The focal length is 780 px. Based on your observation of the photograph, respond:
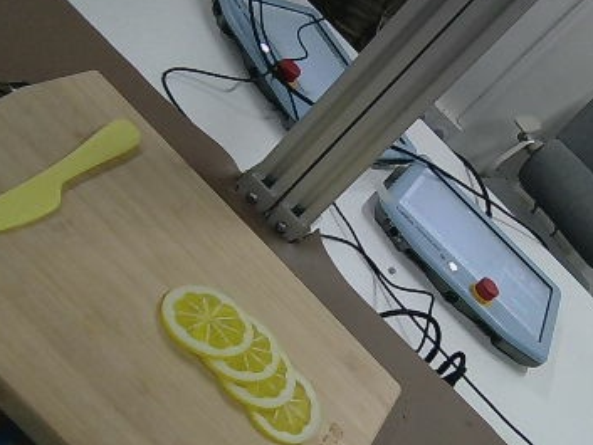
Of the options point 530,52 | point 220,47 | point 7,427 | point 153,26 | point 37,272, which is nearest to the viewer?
point 7,427

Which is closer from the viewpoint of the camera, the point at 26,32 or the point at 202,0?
the point at 26,32

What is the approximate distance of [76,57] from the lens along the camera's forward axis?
2.023 feet

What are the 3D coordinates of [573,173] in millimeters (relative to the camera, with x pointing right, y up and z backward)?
(810, 144, -2210)

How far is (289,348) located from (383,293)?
1.193ft

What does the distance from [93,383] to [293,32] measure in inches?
30.39

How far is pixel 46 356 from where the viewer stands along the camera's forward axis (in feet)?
1.346

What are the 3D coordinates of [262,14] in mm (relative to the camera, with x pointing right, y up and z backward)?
(-41, 265, -1013)

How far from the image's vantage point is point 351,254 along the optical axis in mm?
888

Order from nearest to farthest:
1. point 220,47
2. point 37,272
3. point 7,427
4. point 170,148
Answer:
1. point 7,427
2. point 37,272
3. point 170,148
4. point 220,47

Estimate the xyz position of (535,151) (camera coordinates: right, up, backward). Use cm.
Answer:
(71.3, 21.3, -227.4)

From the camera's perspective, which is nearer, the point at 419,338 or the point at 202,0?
the point at 419,338

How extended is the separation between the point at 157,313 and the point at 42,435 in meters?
0.107

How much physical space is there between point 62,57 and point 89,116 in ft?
0.257

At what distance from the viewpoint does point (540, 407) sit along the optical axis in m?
0.930

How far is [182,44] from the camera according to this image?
0.951 m

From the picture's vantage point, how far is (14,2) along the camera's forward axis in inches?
24.14

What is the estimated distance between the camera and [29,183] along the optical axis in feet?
1.562

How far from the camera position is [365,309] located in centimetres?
63.9

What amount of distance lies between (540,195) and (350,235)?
4.951ft

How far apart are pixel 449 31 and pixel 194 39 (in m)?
0.520

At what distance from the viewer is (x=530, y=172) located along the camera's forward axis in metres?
2.259
